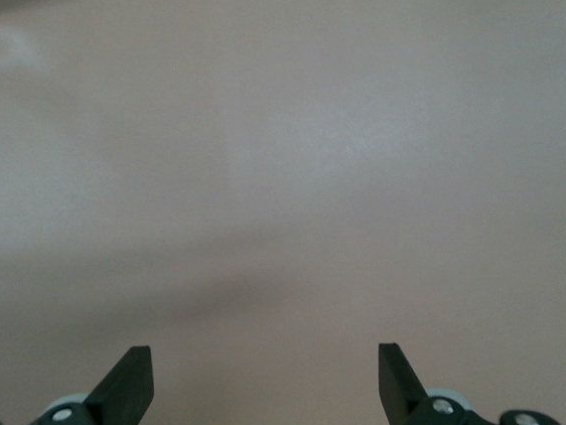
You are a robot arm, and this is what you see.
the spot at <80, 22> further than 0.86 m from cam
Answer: No.
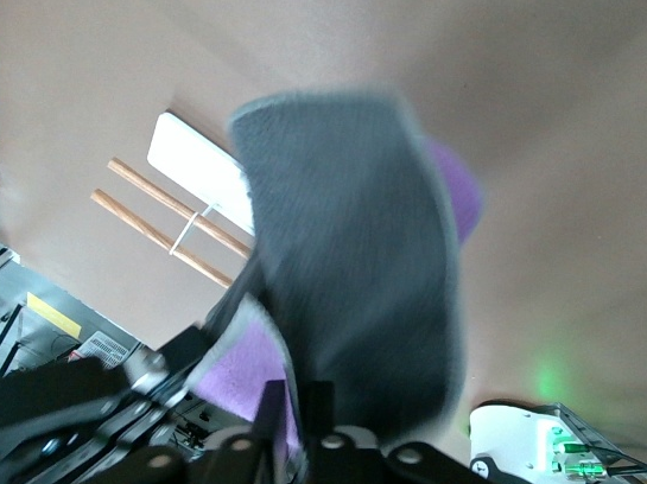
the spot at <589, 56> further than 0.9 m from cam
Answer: No.
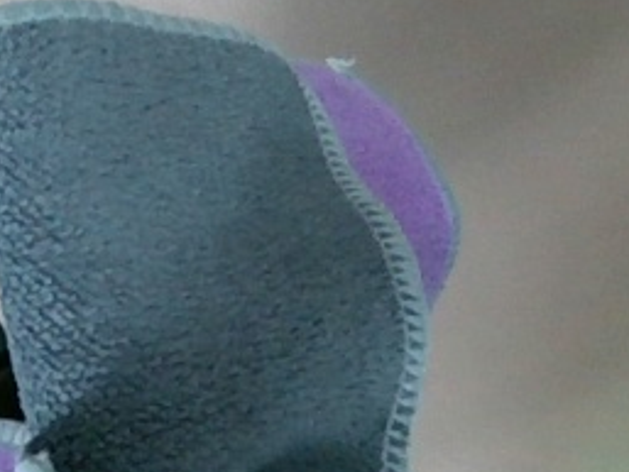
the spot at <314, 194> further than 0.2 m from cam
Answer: No.
